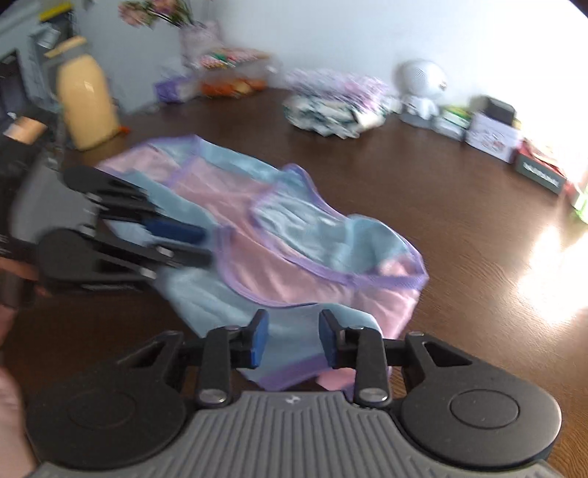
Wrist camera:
Of the yellow bottle at <86, 99> and the point at <494, 251>, the one farther from the camera is the yellow bottle at <86, 99>.
The z-distance from the camera to the point at <243, 456> is 3.8 cm.
Along the camera's viewing axis, the point at <287, 124> is 46.5 cm out.
The distance from the camera to the point at <447, 98> is 43.5 cm.
